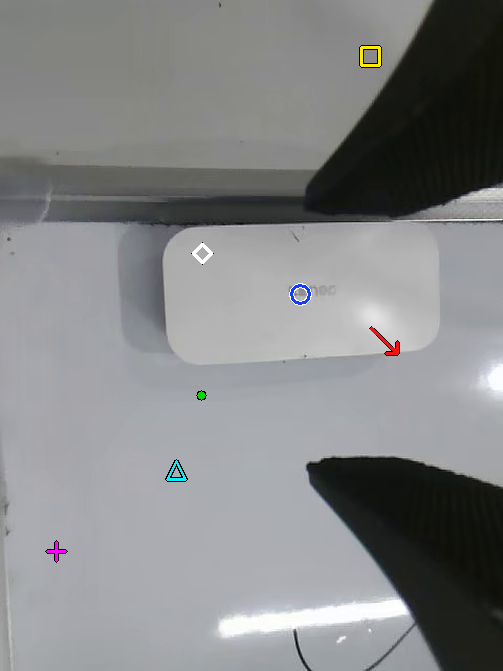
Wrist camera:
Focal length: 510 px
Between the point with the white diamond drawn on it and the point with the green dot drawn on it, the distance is 2.9 inches.
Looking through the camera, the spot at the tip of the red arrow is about 10.9 inches away.
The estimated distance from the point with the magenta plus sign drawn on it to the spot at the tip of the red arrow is 7.9 inches.
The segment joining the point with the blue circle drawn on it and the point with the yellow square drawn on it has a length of 5.3 inches.
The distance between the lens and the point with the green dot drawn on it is 10.2 inches.
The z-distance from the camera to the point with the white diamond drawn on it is 9.2 inches.
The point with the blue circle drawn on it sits 9.5 inches from the camera.
